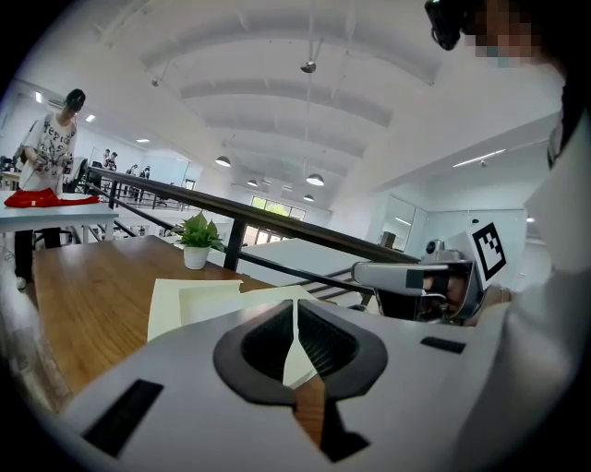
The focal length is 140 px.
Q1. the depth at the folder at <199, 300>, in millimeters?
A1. 306 mm.

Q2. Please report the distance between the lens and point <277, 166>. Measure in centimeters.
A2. 485 cm.

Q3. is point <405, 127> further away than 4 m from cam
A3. No.

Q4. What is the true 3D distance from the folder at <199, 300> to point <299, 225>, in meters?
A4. 0.44 m.

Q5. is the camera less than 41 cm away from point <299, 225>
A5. No.

